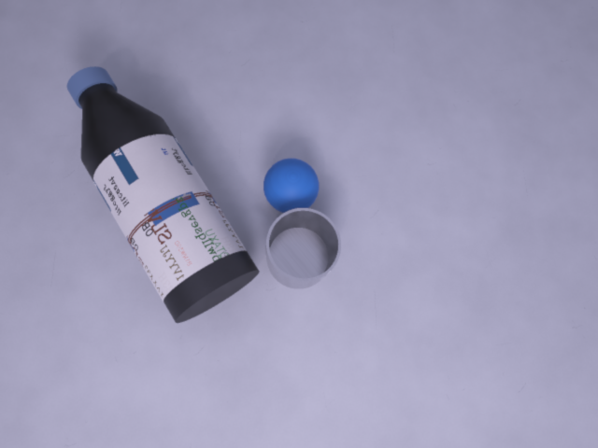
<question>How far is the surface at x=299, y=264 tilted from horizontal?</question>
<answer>0 deg</answer>
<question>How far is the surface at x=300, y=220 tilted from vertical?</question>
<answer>2 deg</answer>
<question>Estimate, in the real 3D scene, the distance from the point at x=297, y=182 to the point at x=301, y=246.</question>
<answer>5 cm</answer>
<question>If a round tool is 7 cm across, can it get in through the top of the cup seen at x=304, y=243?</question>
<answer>nope</answer>
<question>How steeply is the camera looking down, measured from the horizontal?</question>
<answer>74 deg</answer>
